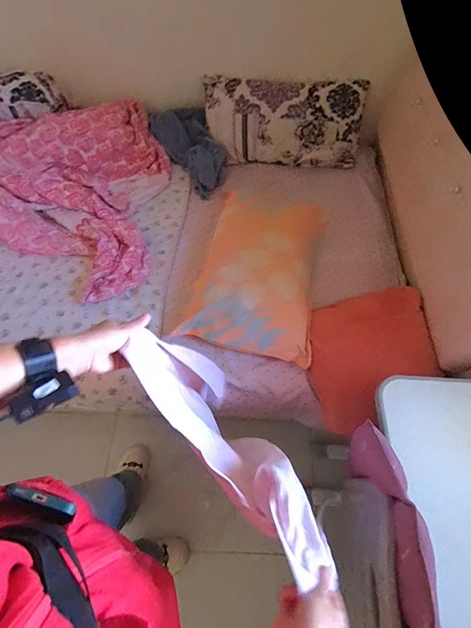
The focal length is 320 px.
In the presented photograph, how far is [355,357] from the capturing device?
895 millimetres

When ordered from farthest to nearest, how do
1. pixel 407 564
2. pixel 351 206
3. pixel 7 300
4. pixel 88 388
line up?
pixel 351 206
pixel 7 300
pixel 88 388
pixel 407 564

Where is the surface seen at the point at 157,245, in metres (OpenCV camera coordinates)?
(-0.276, -0.240, 1.131)

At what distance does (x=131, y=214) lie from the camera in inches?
46.23

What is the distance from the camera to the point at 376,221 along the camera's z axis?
3.945ft

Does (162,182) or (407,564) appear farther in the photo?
(162,182)

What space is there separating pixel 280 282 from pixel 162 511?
1.220 meters

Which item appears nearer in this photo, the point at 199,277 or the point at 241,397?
the point at 241,397

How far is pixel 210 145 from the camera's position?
1278 millimetres

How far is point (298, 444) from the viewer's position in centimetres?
132.8

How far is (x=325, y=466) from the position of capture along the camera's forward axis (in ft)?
3.984

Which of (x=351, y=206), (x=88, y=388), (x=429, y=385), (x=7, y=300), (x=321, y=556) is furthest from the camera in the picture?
(x=351, y=206)

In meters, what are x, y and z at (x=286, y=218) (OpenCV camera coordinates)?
(0.184, -0.344, 1.156)

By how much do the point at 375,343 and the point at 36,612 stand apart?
862mm

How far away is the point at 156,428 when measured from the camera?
1.359 meters

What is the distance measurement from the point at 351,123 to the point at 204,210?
680 mm

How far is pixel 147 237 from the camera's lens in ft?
3.747

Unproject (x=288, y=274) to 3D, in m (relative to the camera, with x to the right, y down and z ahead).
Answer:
(0.161, -0.120, 0.984)

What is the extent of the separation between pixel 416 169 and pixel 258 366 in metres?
0.804

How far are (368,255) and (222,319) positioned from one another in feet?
1.930

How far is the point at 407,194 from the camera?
1.048 meters

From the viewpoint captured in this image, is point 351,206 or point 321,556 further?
point 351,206

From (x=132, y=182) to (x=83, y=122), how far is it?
0.814 ft
